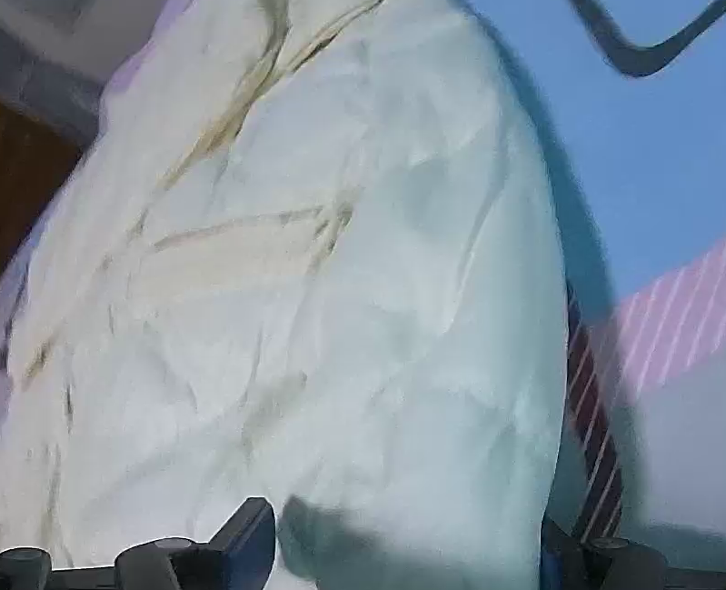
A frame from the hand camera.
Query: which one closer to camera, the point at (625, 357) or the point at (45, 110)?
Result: The point at (625, 357)
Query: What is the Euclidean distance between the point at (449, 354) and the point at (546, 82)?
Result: 12.3 cm
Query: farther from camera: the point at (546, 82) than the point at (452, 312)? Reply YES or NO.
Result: YES
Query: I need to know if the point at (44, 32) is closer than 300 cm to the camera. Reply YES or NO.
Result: YES
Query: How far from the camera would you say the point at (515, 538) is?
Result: 11.9 cm
